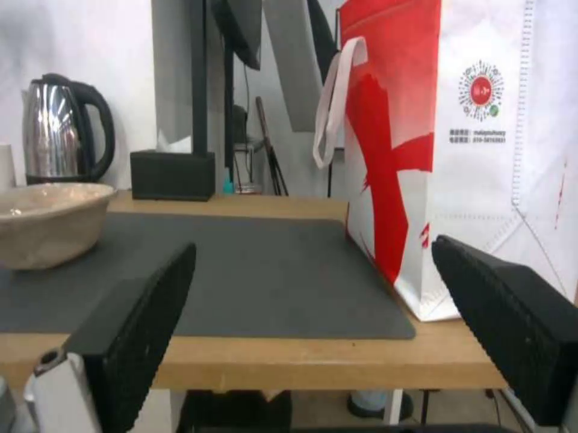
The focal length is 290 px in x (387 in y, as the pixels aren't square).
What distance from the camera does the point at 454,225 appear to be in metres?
0.31

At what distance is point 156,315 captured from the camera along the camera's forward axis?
8.8 centimetres

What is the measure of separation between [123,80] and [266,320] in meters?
0.80

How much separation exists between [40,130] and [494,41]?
3.041ft

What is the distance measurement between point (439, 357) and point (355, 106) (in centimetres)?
23.8

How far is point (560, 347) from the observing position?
2.59 inches

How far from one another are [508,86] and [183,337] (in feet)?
1.22

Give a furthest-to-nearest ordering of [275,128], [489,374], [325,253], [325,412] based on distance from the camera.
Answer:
1. [275,128]
2. [325,412]
3. [325,253]
4. [489,374]

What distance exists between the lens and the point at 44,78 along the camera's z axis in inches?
28.88

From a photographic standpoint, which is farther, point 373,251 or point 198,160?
point 198,160

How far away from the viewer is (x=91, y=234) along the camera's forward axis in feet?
1.40

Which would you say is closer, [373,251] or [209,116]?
[373,251]

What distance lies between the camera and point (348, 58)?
34.8 centimetres

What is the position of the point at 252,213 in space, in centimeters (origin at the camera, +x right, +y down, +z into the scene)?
(-9.2, -0.9, 72.7)

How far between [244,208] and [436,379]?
0.57 meters

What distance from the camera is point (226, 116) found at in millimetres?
1351

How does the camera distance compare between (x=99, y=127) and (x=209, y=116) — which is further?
(x=209, y=116)

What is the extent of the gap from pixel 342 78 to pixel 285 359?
0.822 feet

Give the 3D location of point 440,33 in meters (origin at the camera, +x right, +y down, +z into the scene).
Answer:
(0.149, -0.137, 0.288)

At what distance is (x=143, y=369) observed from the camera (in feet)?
0.27

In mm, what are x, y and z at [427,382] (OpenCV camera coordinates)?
(128, 115, 271)

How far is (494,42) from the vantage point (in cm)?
28.7

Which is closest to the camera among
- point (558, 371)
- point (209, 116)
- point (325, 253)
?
point (558, 371)
